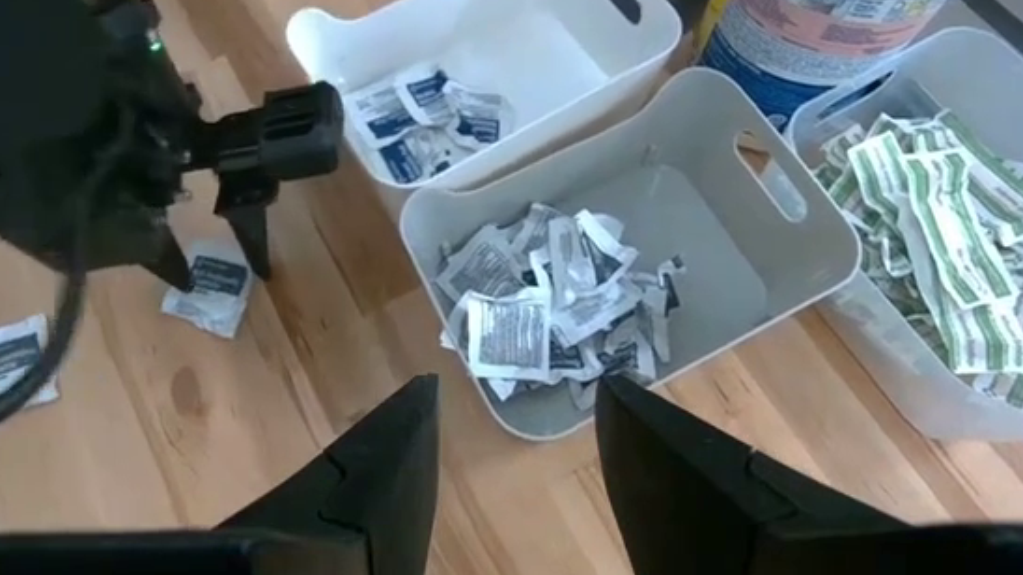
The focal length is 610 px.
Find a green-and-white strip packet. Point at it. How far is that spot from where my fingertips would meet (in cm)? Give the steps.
Where the fingertips would meet: pixel (526, 396), depth ≈ 10.9 cm
Green-and-white strip packet: pixel (973, 273), depth ≈ 30.8 cm
Ahead = object depth - fingertip depth = 30.8 - 10.9 = 19.9 cm
Right of the fingertips ≈ 25.0 cm
Down from the fingertips ≈ -2.8 cm
Total distance = sqrt(ahead^2 + right^2 + down^2) = sqrt(19.9^2 + 25.0^2 + (-2.8)^2) = 32.1 cm
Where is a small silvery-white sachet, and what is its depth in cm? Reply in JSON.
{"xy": [210, 305], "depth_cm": 36.4}
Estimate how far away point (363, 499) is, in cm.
6.3
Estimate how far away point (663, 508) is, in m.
0.077
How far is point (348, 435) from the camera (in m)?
0.079
